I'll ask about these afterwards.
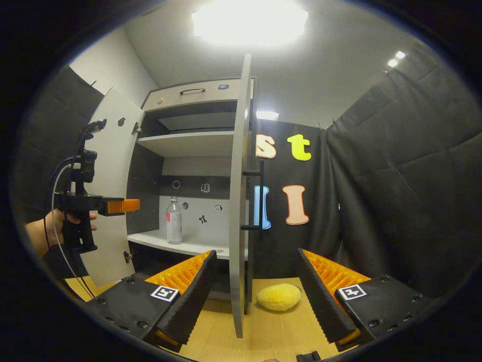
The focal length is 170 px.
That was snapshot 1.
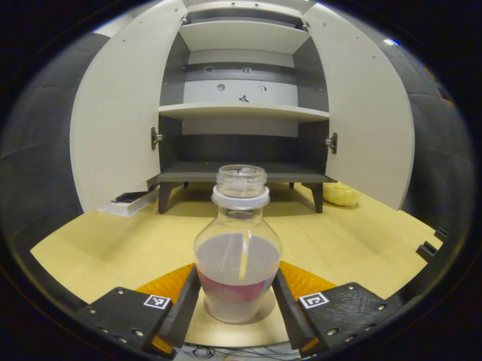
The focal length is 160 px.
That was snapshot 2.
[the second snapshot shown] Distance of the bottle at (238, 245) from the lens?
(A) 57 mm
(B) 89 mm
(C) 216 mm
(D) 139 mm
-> B
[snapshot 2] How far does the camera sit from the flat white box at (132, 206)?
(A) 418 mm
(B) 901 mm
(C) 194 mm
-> A
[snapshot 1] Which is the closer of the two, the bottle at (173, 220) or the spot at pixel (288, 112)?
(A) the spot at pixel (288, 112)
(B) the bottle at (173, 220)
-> B
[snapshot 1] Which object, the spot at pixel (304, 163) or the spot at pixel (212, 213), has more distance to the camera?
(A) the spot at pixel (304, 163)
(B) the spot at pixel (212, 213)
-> A
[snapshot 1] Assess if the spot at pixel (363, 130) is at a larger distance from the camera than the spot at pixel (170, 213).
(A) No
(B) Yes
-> B
